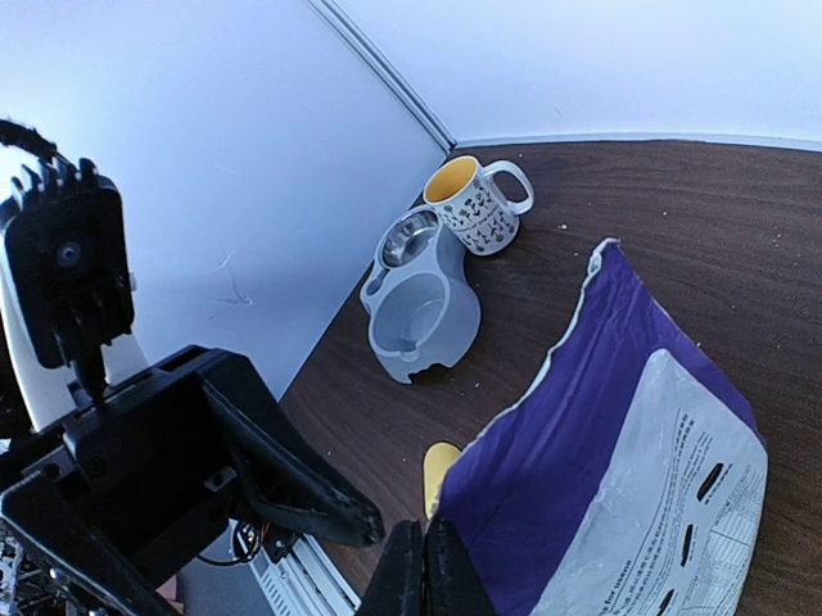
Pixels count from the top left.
[request] Judging by the image, how wide do you think the mug is?
[reply] Roughly 12 cm.
[request] How far is the mug from me, looking through this camera?
[reply] Roughly 54 cm.
